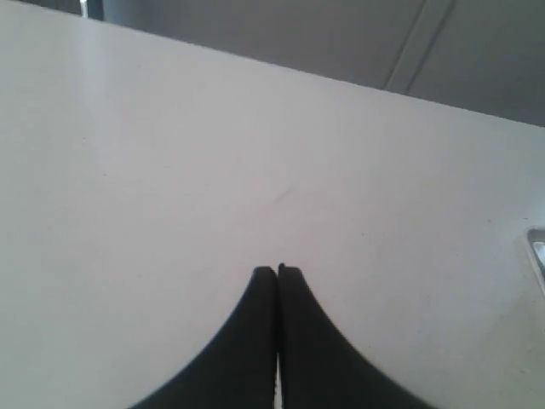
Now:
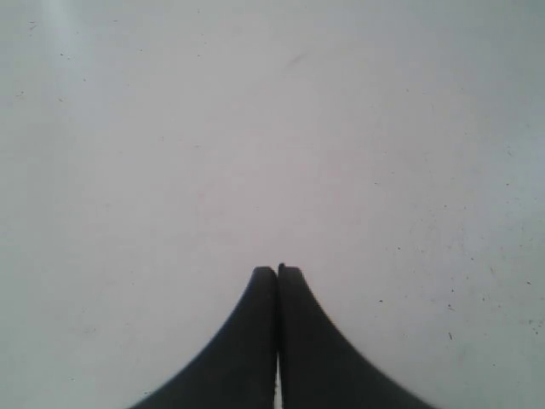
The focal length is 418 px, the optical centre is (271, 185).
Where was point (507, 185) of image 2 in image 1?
[417, 332]
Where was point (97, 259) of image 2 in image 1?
[119, 371]
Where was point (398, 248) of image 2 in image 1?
hidden
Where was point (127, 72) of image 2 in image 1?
[151, 201]
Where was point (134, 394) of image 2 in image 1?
out of view
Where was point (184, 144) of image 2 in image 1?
[187, 274]
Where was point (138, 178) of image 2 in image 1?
[152, 303]
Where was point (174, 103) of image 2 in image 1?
[184, 234]
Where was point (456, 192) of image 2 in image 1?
[379, 335]
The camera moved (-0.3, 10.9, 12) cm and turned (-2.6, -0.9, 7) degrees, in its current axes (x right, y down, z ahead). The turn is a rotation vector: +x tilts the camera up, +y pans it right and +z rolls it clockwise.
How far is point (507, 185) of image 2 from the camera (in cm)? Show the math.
In image 1: (417, 332)
Lens distortion: small
Without the rotation = (417, 332) rotated by (2.6, 0.9, -7) degrees = (438, 293)
Disparity in y = 293 - 185 = 108 px
Pixels from centre = 293 - 185 = 108 px
Depth = (focal length * move down - pixels from centre * move ahead) / disparity = (418 * 10.9 - 108 * 12) / 108 = (4556.2 - 1296) / 108 = 3260.2 / 108 = 30.2 cm
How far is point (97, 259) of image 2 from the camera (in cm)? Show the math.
In image 1: (119, 371)
Lens distortion: small
Without the rotation = (119, 371) rotated by (2.6, 0.9, -7) degrees = (151, 364)
Disparity in y = 364 - 259 = 105 px
Pixels from centre = 364 - 185 = 179 px
Depth = (focal length * move down - pixels from centre * move ahead) / disparity = (418 * 10.9 - 179 * 12) / 105 = (4556.2 - 2148) / 105 = 2408.2 / 105 = 22.9 cm
